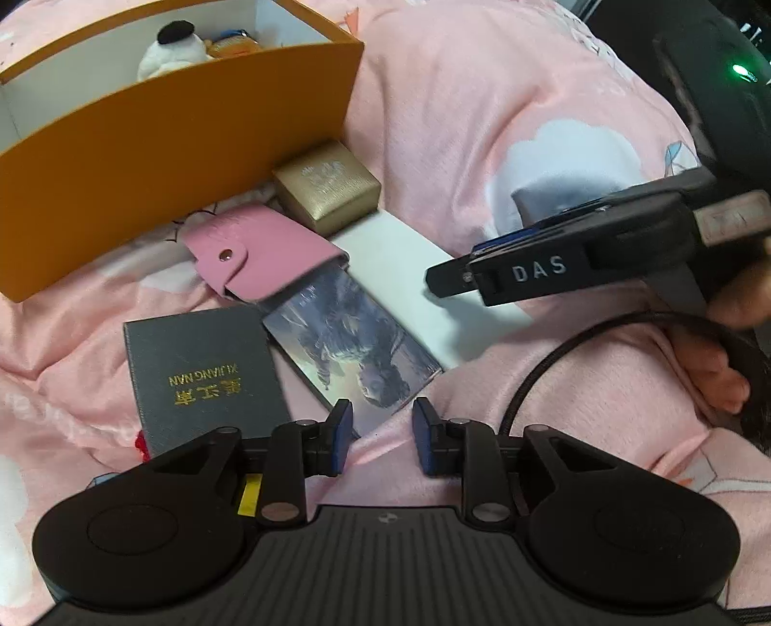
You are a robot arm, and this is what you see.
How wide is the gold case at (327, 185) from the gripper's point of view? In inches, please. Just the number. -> 2.5
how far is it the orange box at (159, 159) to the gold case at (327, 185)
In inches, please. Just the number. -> 4.5
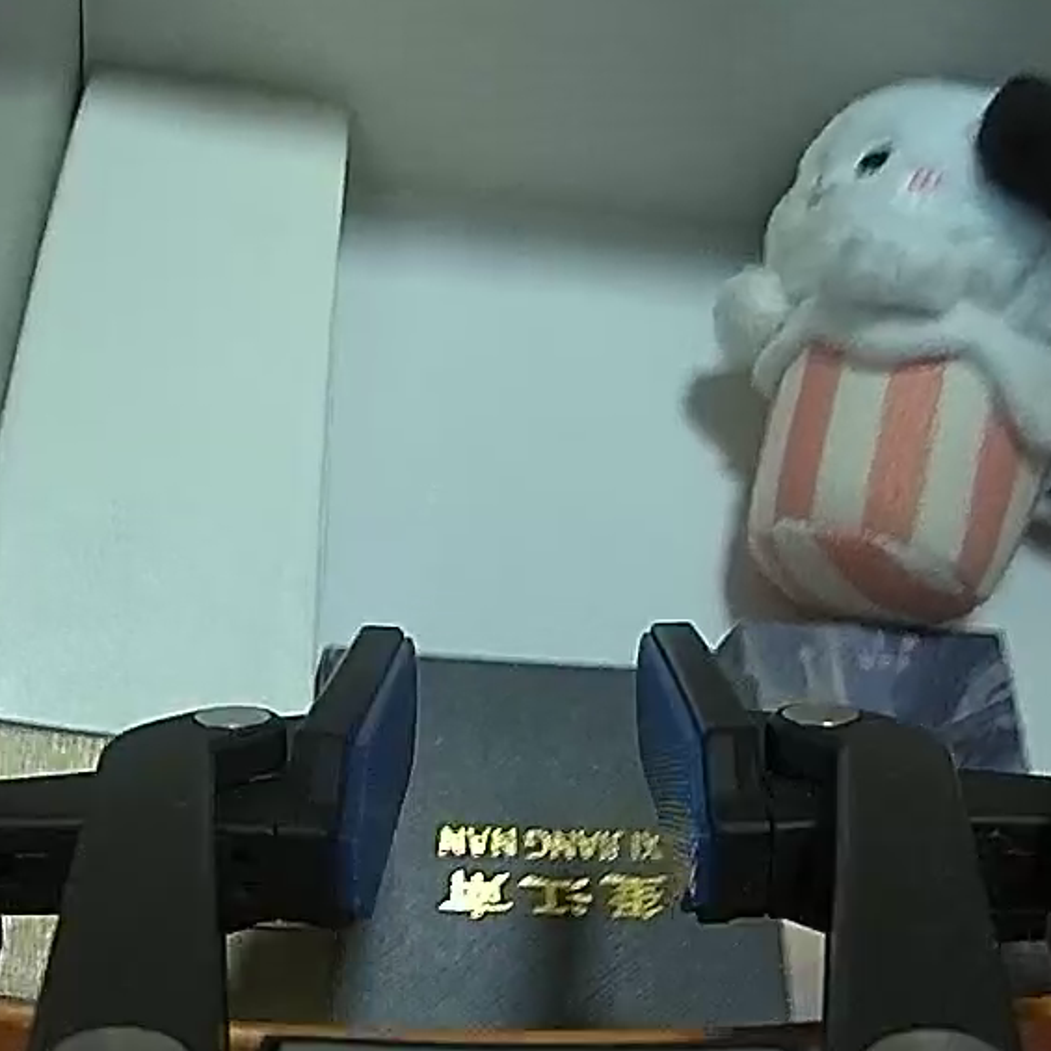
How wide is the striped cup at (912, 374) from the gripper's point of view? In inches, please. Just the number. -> 2.1
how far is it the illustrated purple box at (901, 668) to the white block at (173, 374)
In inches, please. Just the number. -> 5.6
